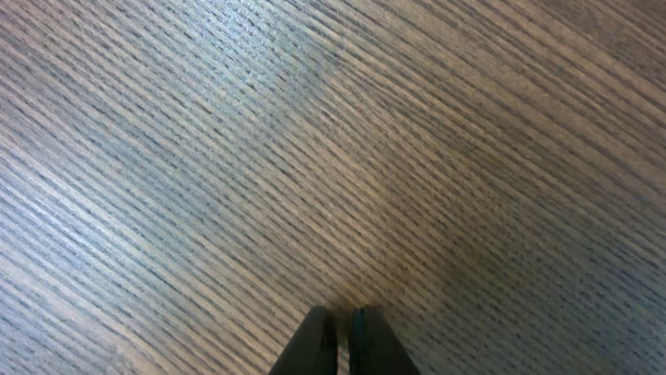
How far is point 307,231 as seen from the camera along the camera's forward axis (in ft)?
0.325

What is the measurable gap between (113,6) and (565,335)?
13.2 centimetres

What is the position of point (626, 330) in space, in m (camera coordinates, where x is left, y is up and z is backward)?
(-0.070, -0.034, -0.095)

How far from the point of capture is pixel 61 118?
10.1cm

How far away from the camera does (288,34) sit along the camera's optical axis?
0.304ft

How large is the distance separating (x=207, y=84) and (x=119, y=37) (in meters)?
0.023

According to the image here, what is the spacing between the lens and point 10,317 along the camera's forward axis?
0.111m

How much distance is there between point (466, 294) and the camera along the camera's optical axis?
3.84 inches

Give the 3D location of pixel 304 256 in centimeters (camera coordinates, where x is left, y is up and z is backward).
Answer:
(0.7, -1.7, -10.0)

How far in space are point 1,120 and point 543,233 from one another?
5.24 inches

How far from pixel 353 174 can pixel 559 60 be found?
0.052 m

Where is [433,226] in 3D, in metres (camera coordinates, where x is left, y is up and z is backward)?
(-0.024, -0.009, -0.096)

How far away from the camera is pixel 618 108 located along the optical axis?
88 mm

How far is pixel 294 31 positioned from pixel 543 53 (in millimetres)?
56

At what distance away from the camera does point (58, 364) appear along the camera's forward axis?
0.111 metres

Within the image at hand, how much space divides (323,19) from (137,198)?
0.202 feet

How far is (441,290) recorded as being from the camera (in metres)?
0.098

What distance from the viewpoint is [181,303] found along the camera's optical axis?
0.105m
